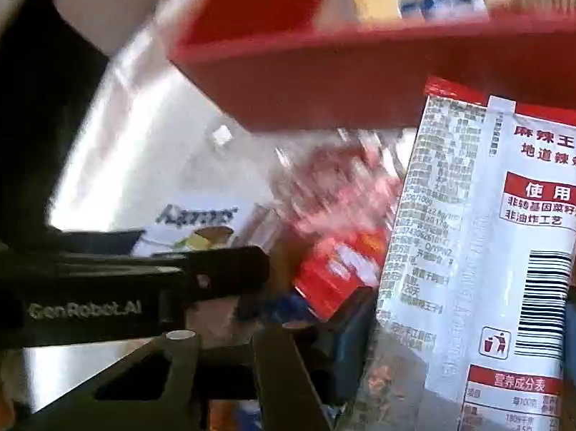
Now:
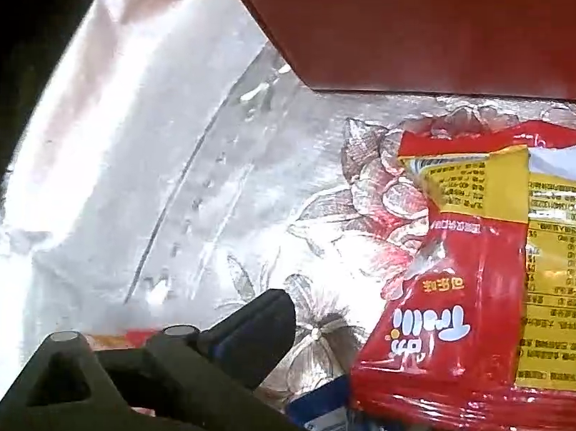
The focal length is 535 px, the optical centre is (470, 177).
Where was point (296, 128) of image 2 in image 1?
[246, 162]
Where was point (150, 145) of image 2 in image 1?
[153, 181]
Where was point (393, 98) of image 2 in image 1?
[308, 136]
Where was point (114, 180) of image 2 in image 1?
[129, 208]
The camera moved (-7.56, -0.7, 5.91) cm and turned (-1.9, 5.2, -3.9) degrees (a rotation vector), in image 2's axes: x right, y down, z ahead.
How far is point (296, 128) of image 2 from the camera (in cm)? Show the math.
Same point in image 1: (246, 162)
Lens distortion: too large to triangulate
Depth by eye ≈ 19.6 cm
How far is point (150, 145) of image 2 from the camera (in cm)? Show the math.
Same point in image 1: (153, 181)
Lens distortion: too large to triangulate
Depth by eye ≈ 20.8 cm
